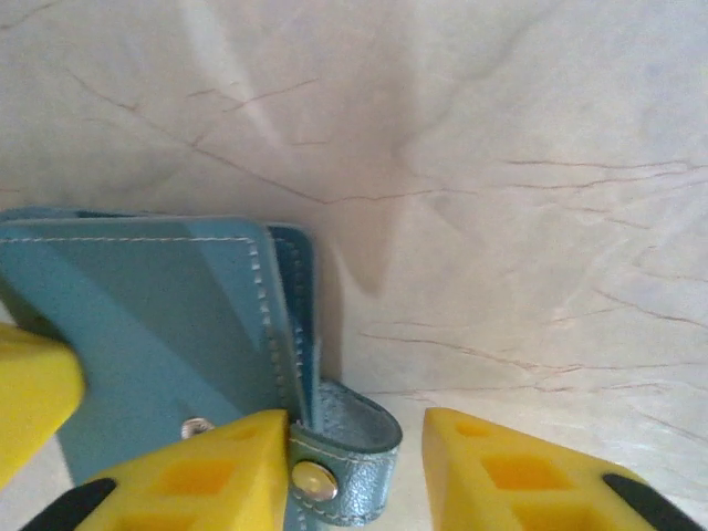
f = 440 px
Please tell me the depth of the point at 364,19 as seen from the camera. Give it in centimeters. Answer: It's about 7.6cm away.
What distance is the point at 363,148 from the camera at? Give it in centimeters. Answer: It's about 8.5cm away.
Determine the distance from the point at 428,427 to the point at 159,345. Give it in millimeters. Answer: Just about 59mm.
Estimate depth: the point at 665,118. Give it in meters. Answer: Its depth is about 0.073m.
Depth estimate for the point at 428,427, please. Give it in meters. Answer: 0.086m from the camera.
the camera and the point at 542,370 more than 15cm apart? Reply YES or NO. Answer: NO
